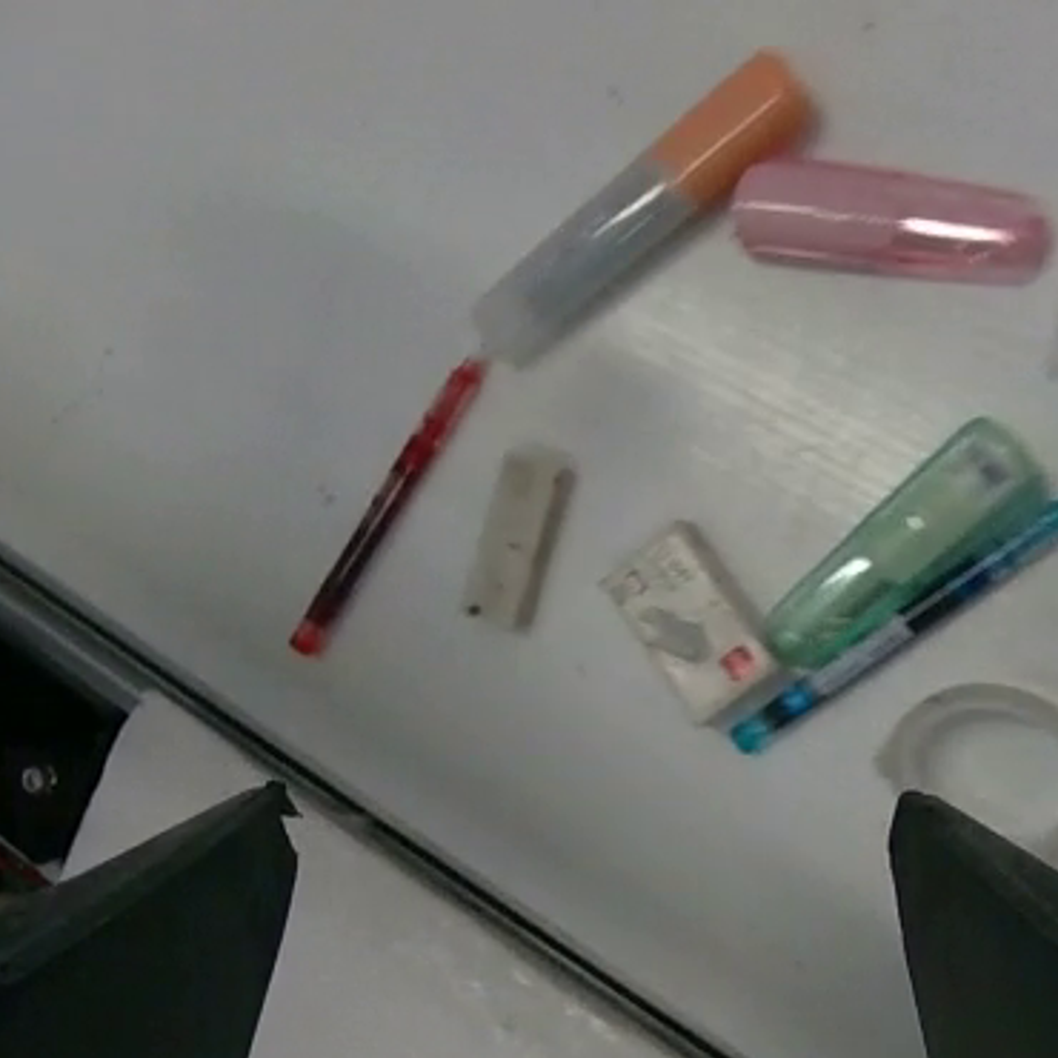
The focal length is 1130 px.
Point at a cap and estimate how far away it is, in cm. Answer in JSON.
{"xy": [756, 112], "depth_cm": 31.2}
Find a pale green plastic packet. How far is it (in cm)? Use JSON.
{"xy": [979, 487], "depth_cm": 29.3}
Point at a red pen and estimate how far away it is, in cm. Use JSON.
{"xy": [464, 384], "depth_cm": 36.4}
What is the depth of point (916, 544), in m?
0.300
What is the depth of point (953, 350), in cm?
30.8
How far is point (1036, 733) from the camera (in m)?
0.297
